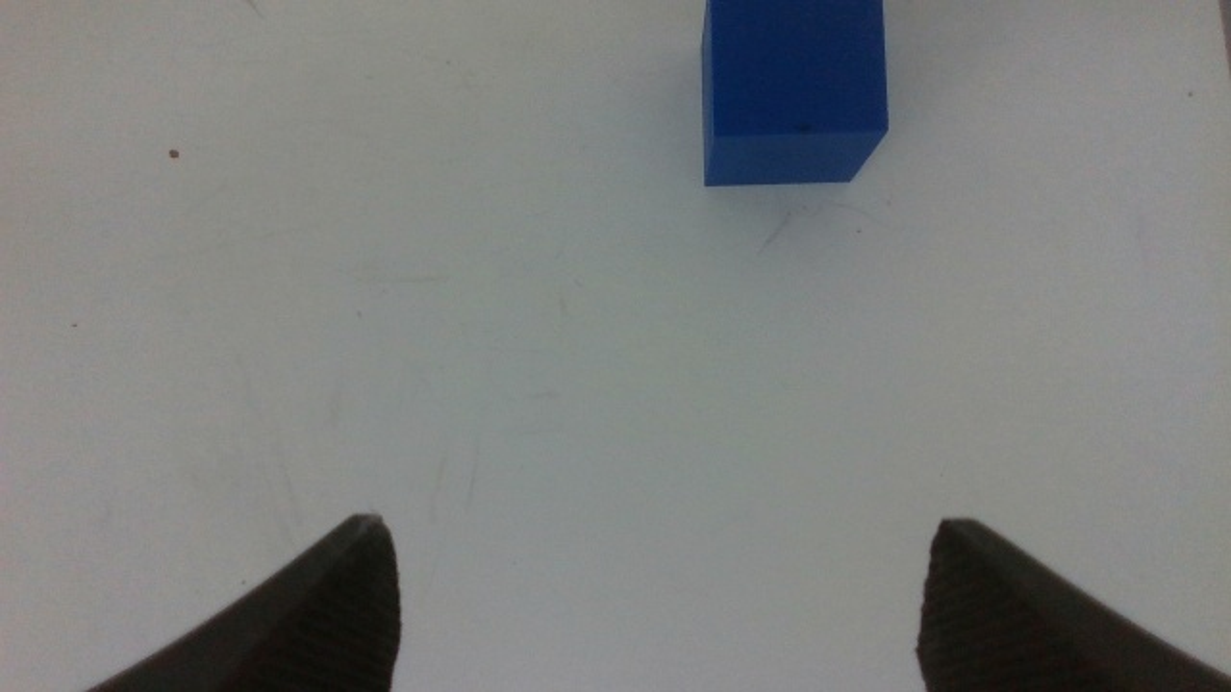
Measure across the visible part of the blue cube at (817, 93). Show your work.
Physical size ≈ 5.2 cm
Endpoints: (703, 93), (887, 93)
Apparent size = 887 − 703 = 184 px
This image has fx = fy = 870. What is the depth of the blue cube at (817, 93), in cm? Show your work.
Depth = focal length × physical size ÷ apparent size = 870 × 5.2 ÷ 184 = 24.6 cm
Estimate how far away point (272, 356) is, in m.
0.301
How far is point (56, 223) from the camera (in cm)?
31.2
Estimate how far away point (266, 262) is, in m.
0.306
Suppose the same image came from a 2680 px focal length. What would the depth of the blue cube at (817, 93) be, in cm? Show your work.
Depth = focal length × physical size ÷ apparent size = 2680 × 5.2 ÷ 184 = 75.7 cm
